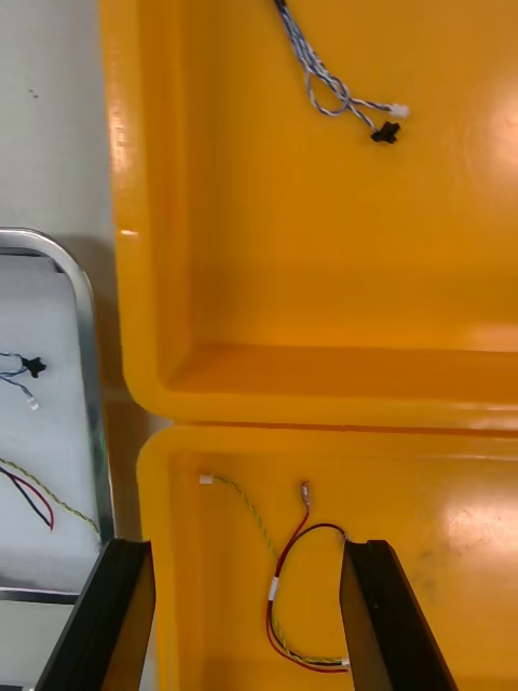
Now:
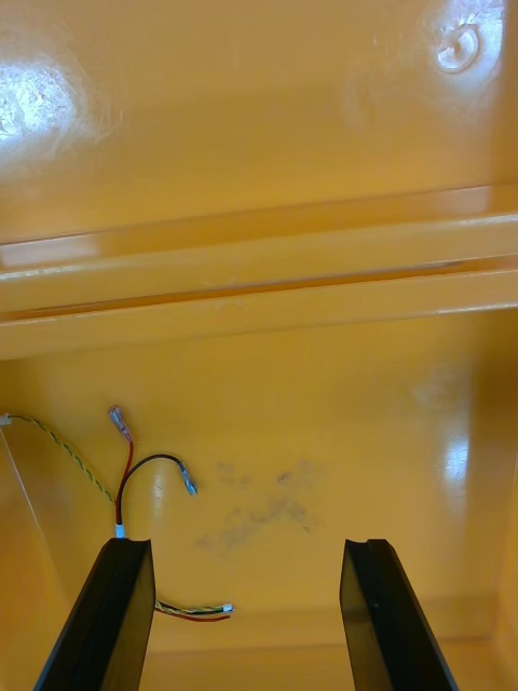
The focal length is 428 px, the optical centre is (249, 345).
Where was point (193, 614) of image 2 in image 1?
[313, 664]
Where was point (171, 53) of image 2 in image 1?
[424, 238]
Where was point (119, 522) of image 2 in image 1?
[276, 574]
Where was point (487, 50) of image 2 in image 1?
out of view
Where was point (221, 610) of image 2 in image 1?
[339, 663]
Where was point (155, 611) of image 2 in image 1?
[280, 657]
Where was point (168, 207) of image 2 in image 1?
[391, 340]
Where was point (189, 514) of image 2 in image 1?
[337, 576]
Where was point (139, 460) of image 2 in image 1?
[310, 526]
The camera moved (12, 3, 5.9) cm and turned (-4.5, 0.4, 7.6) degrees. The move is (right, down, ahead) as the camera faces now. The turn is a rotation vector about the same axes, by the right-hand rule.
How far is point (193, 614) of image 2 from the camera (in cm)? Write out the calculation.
Match in image 1: (313, 664)
Lens distortion: too large to triangulate
Depth by eye ≈ 29.8 cm
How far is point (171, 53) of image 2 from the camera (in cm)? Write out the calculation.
Match in image 1: (424, 238)
Lens distortion: small
With the camera's turn undone = (424, 238) rotated by (4.5, -0.4, -7.6) degrees = (407, 179)
Disparity in x = 407 - 171 = 236 px
Pixels from centre = 407 - 249 = 158 px
Depth = (focal length * move right - pixels from centre * move ahead) / disparity = (428 * 12 - 158 * 5.9) / 236 = (5136 - 932.2) / 236 = 4203.8 / 236 = 17.8 cm
